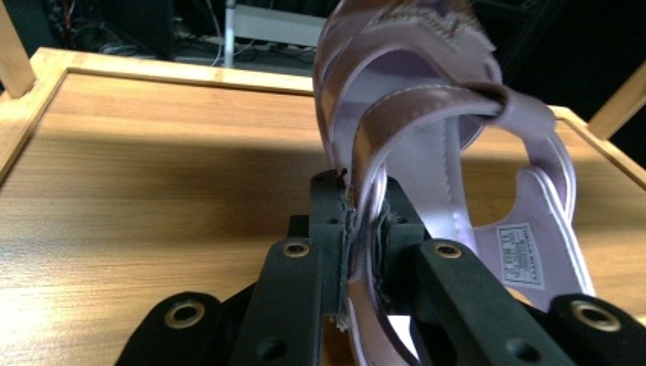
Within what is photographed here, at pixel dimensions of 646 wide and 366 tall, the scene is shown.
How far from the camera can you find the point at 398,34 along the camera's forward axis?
113mm

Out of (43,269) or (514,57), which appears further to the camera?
(514,57)

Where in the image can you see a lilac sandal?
(425, 144)

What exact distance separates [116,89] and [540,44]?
130.7 cm

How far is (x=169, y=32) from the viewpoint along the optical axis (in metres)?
1.445

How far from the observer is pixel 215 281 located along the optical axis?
0.135m

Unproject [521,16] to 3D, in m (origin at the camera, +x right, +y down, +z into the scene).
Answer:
(0.641, -0.539, 1.058)

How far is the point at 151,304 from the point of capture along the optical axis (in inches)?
4.83

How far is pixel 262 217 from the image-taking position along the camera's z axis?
16.4cm

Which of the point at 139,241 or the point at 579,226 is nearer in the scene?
the point at 139,241

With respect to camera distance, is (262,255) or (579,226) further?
(579,226)

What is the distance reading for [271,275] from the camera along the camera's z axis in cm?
6.4

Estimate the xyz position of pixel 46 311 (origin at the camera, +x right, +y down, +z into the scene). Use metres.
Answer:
(-0.095, 0.044, 0.113)

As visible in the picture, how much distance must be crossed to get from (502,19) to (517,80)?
0.744 ft

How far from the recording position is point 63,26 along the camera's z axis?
1449 millimetres

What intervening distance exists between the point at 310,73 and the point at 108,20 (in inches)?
41.78

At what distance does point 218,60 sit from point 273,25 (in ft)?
1.240

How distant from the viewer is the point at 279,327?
52 millimetres
